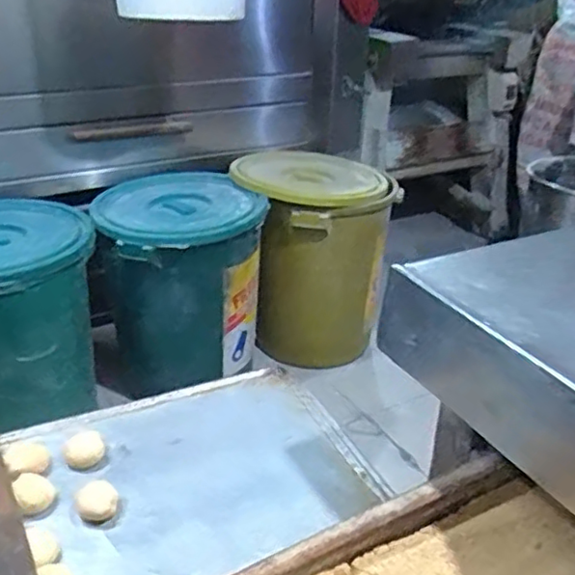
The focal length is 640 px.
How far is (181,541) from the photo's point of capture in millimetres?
678

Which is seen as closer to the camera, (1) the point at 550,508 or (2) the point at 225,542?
(1) the point at 550,508

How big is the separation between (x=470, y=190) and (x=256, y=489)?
6.581 feet

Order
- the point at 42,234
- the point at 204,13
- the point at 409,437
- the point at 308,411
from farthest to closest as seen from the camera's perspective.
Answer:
the point at 409,437, the point at 42,234, the point at 204,13, the point at 308,411

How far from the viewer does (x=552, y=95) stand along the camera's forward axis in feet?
6.398

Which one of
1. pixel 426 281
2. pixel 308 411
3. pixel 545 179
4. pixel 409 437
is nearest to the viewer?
pixel 426 281

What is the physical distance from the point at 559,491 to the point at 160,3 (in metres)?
1.058

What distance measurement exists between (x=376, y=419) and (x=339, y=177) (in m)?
0.655

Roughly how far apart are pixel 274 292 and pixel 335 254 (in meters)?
0.290

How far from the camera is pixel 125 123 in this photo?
1739 millimetres

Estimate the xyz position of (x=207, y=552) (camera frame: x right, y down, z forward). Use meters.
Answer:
(-0.084, 0.281, 0.669)

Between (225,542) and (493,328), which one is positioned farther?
(225,542)

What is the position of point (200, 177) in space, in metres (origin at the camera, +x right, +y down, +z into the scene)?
(-0.235, -0.293, 1.716)

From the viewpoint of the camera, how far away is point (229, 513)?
2.349ft

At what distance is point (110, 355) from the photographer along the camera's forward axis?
67.62 inches

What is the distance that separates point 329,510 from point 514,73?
1.848 meters

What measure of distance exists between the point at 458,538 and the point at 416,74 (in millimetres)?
1931

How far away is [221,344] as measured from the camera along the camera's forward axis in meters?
1.594

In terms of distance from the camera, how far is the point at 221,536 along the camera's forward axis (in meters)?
0.685

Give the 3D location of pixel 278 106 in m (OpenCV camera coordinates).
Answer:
(-0.029, -0.559, 1.995)

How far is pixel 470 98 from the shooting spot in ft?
7.323

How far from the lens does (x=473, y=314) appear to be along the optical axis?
61.6 cm

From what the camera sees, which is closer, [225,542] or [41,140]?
[225,542]
